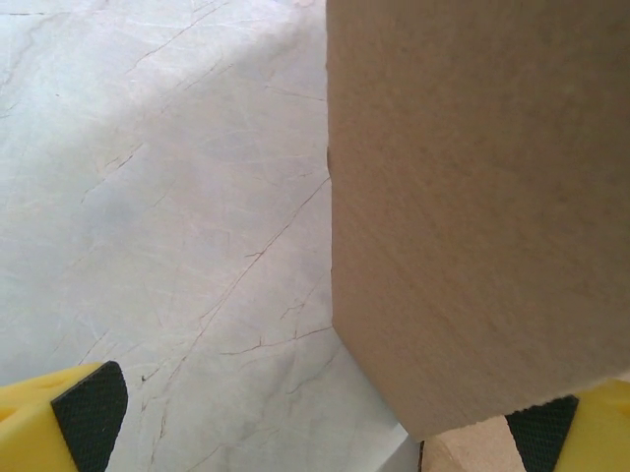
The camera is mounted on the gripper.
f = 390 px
Estimate the distance from the camera to the spot at pixel 178,91. [inches]

7.8 in

Estimate depth: the spot at pixel 254,437. [inches]

5.7 in

Of the spot at pixel 322,136 and the spot at pixel 89,329, which is a longer way from the camera?

the spot at pixel 322,136

camera to the spot at pixel 122,383 distance pls
[inches]

3.7 in

What depth would a depth sensor at the camera report for the spot at pixel 139,251 (inches)?

6.6 in

Where along the depth axis is the spot at pixel 176,210, counting from the camera (inches)?

6.9 in

Not the pixel distance, the real one: how far is the spot at pixel 322,136 from the spot at pixel 254,437 (inches)?

5.5 in

